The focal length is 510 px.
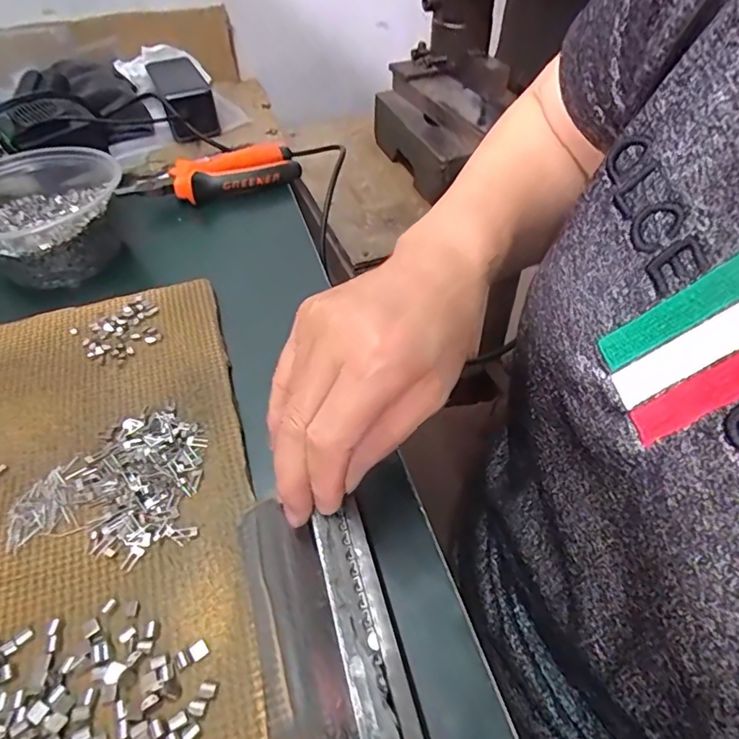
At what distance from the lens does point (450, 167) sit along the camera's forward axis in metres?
0.465

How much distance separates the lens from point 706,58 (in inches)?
6.68

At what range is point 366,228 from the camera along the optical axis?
0.482 meters

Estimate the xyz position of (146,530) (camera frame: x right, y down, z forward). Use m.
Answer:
(-0.110, 0.080, 0.252)

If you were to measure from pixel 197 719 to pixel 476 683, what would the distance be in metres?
0.113

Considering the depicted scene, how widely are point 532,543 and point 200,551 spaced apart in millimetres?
159

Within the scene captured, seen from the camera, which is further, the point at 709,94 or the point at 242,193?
the point at 242,193

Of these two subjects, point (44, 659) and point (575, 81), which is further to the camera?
point (575, 81)

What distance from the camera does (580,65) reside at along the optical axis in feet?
0.903

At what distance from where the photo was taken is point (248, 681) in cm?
20.9

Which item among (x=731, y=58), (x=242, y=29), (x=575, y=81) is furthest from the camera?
(x=242, y=29)

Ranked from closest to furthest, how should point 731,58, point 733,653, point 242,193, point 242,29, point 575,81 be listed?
1. point 733,653
2. point 731,58
3. point 575,81
4. point 242,193
5. point 242,29

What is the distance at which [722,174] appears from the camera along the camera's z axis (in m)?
0.160

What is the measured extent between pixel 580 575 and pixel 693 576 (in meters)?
0.052

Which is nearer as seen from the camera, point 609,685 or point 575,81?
point 609,685

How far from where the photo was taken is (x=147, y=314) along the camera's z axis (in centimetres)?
36.4

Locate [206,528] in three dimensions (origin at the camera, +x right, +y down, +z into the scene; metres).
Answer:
(-0.082, 0.080, 0.256)

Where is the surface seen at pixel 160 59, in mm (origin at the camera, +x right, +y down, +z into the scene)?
(-253, -375, 618)

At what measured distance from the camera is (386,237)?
475 millimetres

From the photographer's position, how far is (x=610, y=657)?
18.0cm

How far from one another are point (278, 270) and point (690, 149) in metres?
0.437

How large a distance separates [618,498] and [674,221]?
9.7 centimetres

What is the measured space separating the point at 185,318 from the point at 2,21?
2.529 feet
